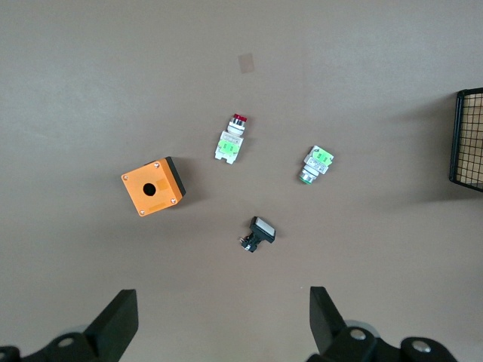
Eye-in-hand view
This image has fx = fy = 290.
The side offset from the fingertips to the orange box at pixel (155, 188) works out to 14.0 centimetres to the left.
